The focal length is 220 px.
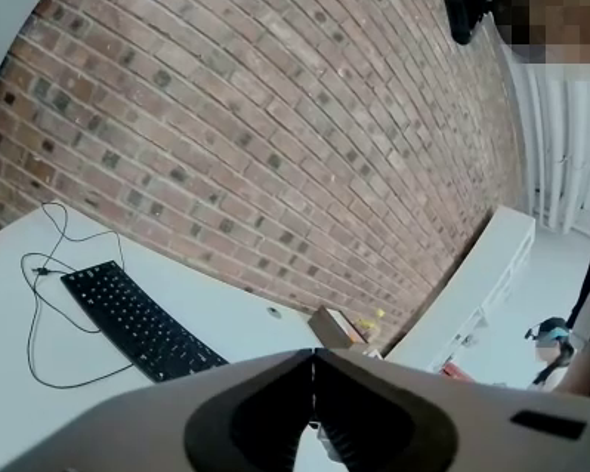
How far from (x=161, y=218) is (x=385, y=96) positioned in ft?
2.659

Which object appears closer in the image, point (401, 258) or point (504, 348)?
point (401, 258)

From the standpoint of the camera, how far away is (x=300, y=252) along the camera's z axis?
0.801 m

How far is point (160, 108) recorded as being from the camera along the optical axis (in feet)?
1.550

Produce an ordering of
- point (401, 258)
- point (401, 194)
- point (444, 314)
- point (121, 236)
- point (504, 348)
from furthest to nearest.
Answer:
point (504, 348)
point (444, 314)
point (401, 258)
point (401, 194)
point (121, 236)

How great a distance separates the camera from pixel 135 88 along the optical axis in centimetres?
42.8

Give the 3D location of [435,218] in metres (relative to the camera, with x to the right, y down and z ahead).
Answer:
(0.726, -0.095, 1.021)

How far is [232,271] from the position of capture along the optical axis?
733 mm

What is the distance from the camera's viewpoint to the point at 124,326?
31.6cm

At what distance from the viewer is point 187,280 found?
593 millimetres

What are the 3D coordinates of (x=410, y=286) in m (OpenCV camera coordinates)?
(0.679, 0.299, 1.192)

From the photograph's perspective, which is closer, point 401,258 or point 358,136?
point 358,136

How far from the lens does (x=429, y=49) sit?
625mm

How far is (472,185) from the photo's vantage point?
1.050 metres

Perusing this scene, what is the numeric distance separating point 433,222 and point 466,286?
0.546 meters

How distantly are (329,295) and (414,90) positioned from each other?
90.9 cm

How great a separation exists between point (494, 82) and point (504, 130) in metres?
0.349

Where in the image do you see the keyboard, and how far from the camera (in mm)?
[136, 317], 346 mm
